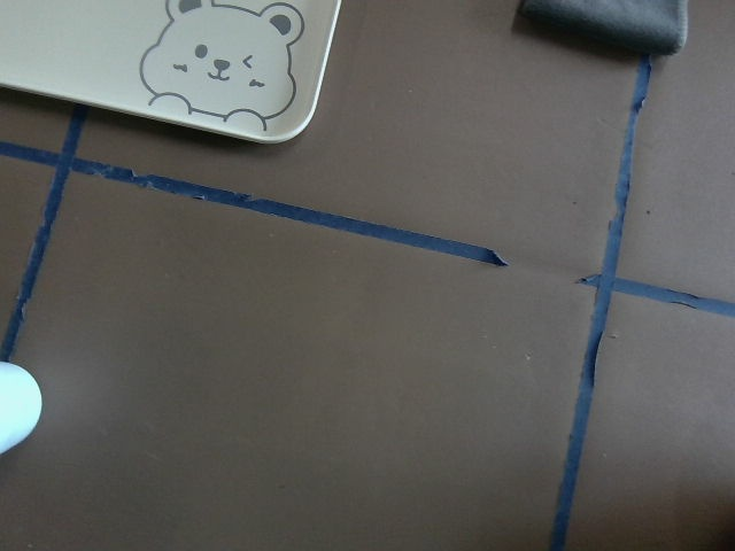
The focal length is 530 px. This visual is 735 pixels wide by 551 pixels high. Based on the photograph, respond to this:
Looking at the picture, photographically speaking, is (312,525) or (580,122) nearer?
(312,525)

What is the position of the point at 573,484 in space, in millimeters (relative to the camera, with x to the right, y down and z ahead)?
(141, 146, 366)

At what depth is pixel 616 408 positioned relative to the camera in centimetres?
37.3

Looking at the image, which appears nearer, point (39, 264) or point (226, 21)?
point (39, 264)

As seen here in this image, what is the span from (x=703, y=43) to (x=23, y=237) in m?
0.520

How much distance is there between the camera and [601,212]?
387 millimetres

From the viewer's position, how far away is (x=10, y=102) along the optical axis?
376 mm

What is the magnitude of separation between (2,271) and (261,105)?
0.212 metres

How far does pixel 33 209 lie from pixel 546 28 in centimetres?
39.4

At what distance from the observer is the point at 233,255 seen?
1.220 ft

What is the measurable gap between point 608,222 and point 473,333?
0.423 ft

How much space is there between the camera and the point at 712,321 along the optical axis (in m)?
0.382

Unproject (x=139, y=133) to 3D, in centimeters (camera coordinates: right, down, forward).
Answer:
(-16.3, -10.0, 37.8)

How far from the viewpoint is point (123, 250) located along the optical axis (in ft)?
1.210

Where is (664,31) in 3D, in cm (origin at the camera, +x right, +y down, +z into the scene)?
(21.4, -17.6, 38.3)

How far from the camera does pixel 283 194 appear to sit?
14.88 inches

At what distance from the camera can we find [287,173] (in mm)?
380

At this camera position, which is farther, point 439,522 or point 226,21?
point 226,21

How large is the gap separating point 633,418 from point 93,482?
1.216 feet

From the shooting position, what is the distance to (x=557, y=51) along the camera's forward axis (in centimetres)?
39.9

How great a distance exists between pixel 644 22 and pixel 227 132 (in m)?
0.310
